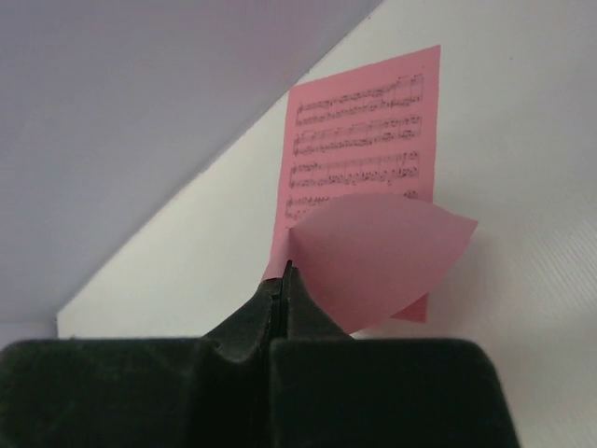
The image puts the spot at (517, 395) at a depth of 30.0 cm.
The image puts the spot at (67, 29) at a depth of 36.4 cm.
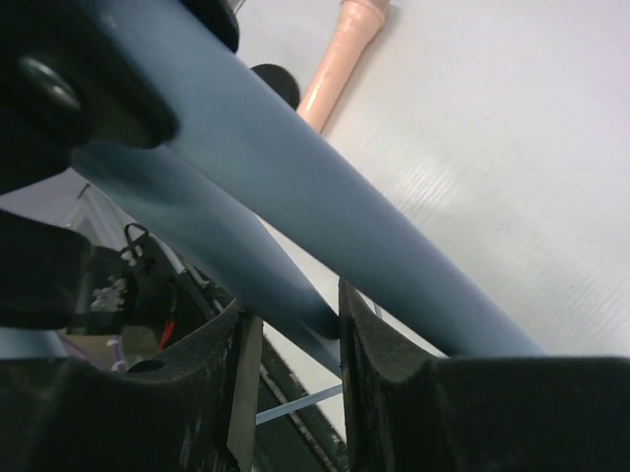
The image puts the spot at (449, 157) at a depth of 35.0 cm.
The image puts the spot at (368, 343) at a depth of 8.4 cm.
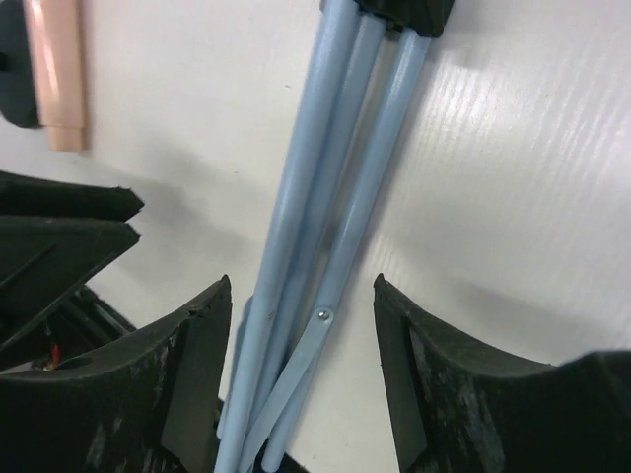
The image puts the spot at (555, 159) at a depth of 15.6 cm.
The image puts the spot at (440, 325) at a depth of 9.8 cm.
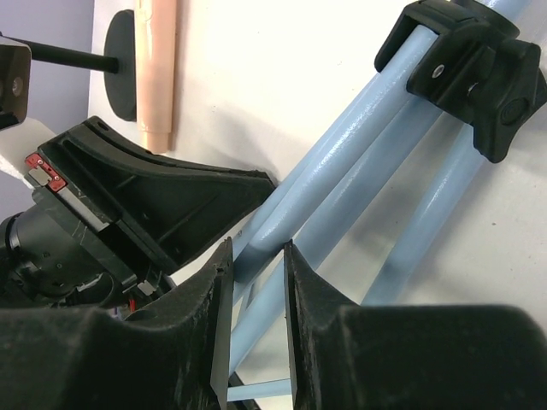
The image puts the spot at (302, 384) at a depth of 7.4 cm.
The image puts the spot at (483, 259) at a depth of 14.1 cm.
